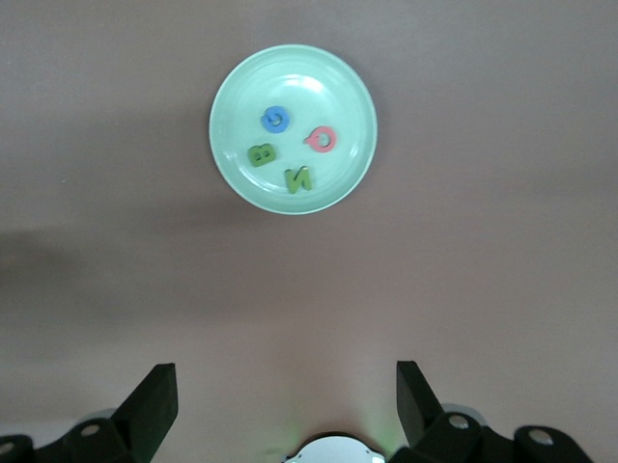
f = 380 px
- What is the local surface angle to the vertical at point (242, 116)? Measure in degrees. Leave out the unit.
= 82
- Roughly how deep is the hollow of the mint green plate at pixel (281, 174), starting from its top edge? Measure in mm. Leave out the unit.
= 23
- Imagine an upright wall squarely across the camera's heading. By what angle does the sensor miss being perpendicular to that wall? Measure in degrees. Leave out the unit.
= 22
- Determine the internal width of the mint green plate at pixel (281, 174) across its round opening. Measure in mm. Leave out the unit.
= 188
